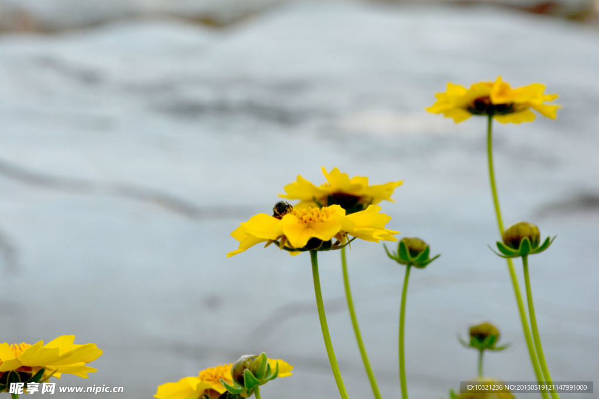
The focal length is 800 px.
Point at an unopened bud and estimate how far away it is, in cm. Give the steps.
Pixel: (521, 234)
Opposite edges: (503, 236), (540, 233)
Apparent size = √((540 − 503)² + (236 − 233)²) = 37 px
Real size ≈ 1.1 cm
Depth = focal length × real size / apparent size = 800 × 1.1 / 37 = 23.8 cm
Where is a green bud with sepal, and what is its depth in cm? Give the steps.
Pixel: (522, 241)
Opposite edges: (491, 249), (556, 235)
Apparent size = √((556 − 491)² + (249 − 235)²) = 66 px
Real size ≈ 2.0 cm
Depth = focal length × real size / apparent size = 800 × 2.0 / 66 = 24.2 cm
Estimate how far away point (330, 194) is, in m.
0.26
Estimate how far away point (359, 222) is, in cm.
21.4
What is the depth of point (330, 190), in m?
0.26
